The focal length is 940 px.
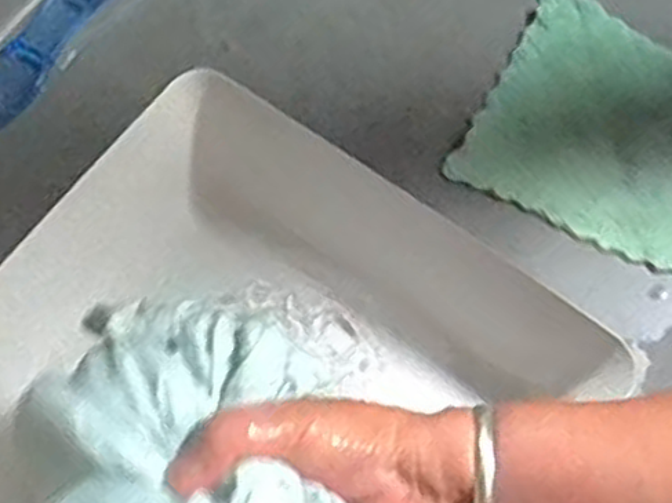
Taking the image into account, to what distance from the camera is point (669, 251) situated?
54.2cm

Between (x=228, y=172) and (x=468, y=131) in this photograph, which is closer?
(x=468, y=131)

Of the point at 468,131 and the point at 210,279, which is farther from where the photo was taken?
the point at 210,279

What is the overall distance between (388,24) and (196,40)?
12.3 cm

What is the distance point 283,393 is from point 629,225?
23.6 cm

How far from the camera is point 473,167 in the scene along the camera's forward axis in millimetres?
566

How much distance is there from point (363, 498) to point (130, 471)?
105mm

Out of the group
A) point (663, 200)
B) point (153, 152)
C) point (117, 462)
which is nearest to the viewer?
point (117, 462)

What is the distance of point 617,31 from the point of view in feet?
1.96

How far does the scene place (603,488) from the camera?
40.3 centimetres

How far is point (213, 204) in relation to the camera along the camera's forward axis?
2.107 ft

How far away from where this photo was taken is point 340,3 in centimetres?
61.5

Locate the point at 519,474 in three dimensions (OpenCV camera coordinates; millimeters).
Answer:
(82, 100, 420)

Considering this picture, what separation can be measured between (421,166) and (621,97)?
0.13m

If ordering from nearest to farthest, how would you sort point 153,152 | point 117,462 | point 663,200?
point 117,462 → point 663,200 → point 153,152

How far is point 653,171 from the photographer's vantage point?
560 millimetres

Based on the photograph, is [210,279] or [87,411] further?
[210,279]

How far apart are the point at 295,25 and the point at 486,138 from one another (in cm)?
14.5

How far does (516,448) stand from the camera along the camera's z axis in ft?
1.40

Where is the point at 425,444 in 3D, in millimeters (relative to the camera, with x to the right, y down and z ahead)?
(41, 88, 429)

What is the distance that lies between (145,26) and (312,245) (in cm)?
17.8

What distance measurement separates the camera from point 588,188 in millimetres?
558

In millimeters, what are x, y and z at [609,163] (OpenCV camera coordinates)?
(163, -53, 563)
